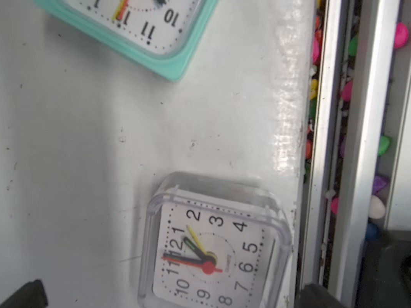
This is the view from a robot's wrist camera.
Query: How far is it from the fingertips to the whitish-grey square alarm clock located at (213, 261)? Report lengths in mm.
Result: The whitish-grey square alarm clock located at (213, 261) is 35 mm away.
